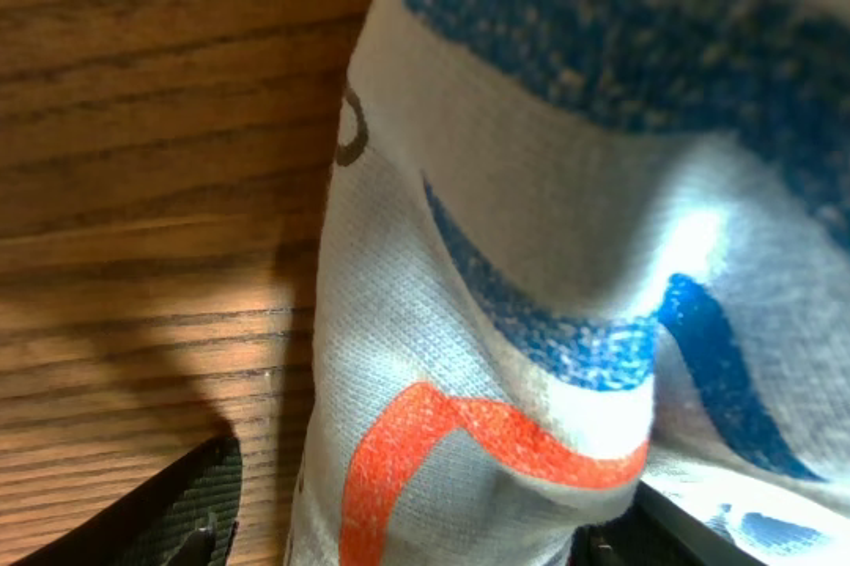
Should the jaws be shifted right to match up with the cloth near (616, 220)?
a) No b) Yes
b) Yes
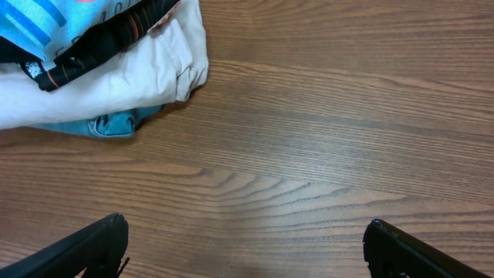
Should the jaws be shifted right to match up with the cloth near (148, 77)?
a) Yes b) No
b) No
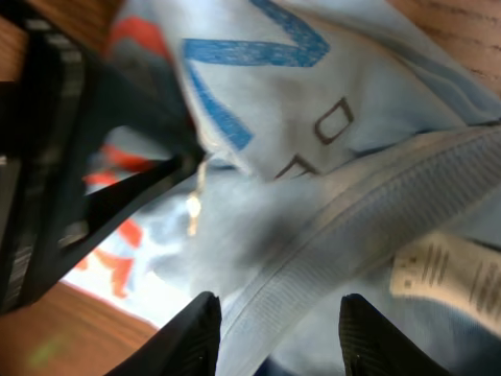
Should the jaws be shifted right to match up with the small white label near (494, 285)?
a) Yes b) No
a) Yes
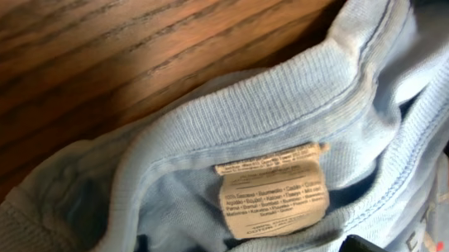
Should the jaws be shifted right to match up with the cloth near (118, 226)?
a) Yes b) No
b) No
